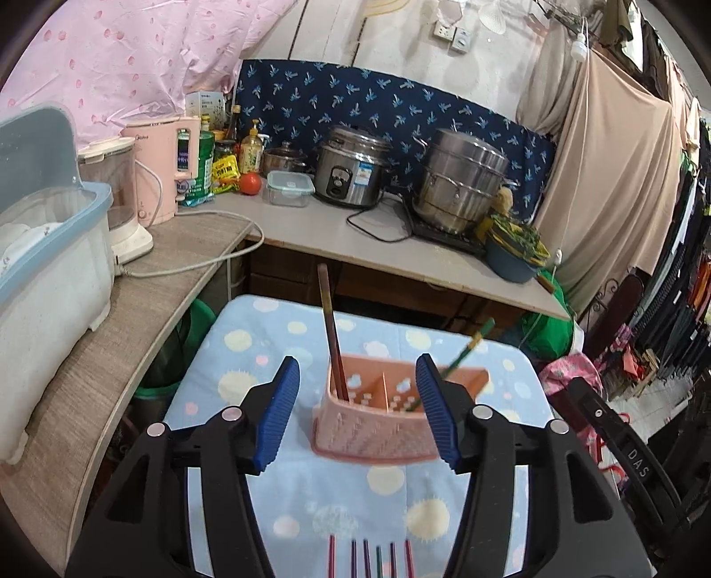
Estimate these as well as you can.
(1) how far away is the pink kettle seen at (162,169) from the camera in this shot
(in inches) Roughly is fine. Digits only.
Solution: 18
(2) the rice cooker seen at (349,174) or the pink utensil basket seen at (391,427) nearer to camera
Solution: pink utensil basket
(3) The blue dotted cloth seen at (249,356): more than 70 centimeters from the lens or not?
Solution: No
